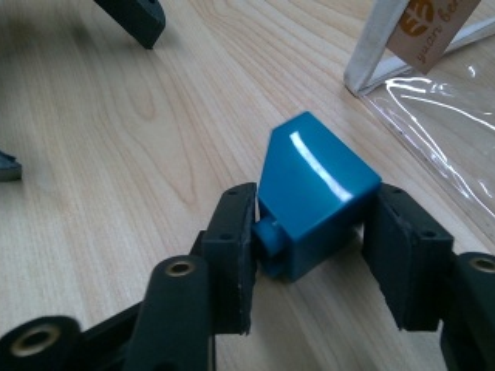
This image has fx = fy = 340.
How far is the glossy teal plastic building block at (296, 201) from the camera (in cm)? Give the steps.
Real size ~ 3.2 cm
Opposite edges: (260, 242), (346, 146)
Size in the image = sqrt((346 - 260)**2 + (242 - 146)**2) = 129 px
Depth = focal length * real size / size in the image = 340 * 3.2 / 129 = 8.4 cm
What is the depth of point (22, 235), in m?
0.115
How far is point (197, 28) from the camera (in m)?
0.177
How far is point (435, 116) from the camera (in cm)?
13.7
